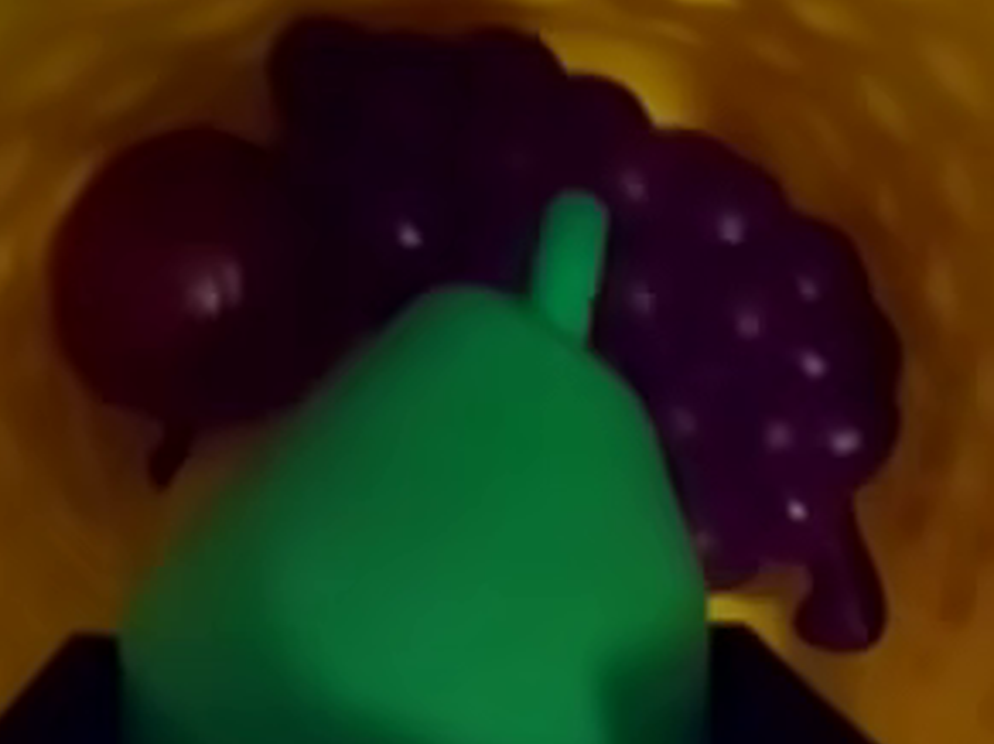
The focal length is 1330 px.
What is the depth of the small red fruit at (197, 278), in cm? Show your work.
Real size: about 4.6 cm
Endpoints: (70, 367), (294, 212)
Size in the image = sqrt((294 - 70)^2 + (367 - 212)^2) = 272 px
Distance = focal length * real size / size in the image = 1330 * 4.6 / 272 = 22.5 cm
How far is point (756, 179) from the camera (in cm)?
20.7
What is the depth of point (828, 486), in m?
0.207
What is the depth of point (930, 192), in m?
0.184
